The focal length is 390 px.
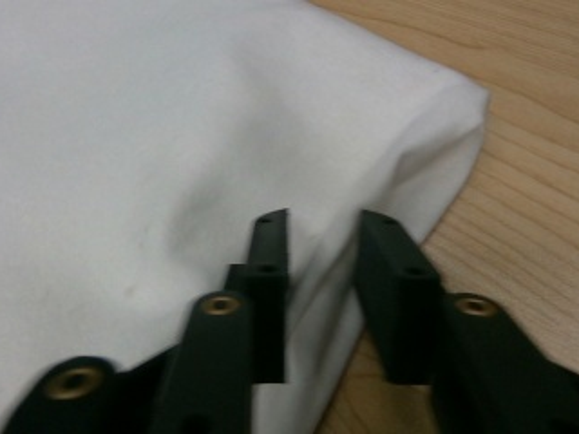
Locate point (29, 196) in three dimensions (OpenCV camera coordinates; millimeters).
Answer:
(-78, -6, 116)

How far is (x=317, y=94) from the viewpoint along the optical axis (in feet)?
0.418

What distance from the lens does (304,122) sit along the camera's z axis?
0.121 metres

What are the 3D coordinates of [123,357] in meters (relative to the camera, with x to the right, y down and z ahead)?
(-0.036, 0.031, 0.085)

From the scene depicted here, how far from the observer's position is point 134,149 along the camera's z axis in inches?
4.89

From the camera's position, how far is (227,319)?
6.4 cm

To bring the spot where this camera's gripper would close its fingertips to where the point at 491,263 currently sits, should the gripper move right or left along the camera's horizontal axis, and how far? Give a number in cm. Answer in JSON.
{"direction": "right", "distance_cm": 4.8}

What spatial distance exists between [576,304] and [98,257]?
0.123 metres

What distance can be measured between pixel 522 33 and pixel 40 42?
20.3 centimetres

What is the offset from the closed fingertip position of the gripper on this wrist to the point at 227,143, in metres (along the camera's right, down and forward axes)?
(-0.027, -0.028, 0.004)

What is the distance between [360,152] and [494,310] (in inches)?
2.09

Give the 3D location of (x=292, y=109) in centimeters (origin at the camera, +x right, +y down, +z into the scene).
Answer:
(0.1, -3.4, 12.6)

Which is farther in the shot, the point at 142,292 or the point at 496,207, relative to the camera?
the point at 496,207

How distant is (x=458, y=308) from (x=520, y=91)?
0.351ft

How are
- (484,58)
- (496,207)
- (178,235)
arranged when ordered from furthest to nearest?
(484,58) > (496,207) > (178,235)

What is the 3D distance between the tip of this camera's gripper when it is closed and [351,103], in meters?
0.043

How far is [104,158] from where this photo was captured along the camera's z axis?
0.407 ft

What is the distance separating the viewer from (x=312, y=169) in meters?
0.108

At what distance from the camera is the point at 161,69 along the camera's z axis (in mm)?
152

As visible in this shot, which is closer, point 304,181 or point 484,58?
point 304,181

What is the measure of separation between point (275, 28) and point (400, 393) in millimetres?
136

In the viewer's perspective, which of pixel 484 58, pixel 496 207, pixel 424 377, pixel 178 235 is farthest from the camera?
pixel 484 58

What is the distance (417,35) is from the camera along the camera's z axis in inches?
6.26

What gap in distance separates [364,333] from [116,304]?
0.057 meters

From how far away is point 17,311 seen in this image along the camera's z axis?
3.64 inches

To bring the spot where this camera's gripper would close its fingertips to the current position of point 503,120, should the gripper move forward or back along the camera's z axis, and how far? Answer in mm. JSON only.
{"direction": "forward", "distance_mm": 20}

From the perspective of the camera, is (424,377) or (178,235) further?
(178,235)
